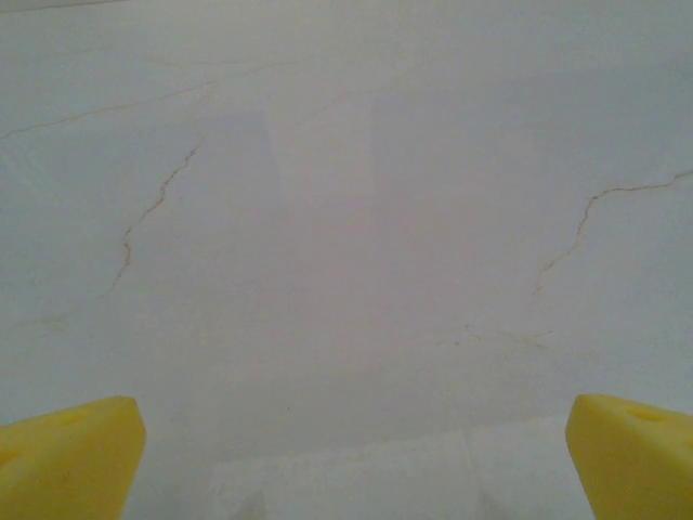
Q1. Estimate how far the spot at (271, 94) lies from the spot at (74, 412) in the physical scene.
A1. 22.6 cm.

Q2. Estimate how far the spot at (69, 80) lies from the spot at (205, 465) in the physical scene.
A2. 28.7 cm.

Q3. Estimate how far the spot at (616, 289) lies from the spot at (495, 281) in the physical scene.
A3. 4.7 cm.

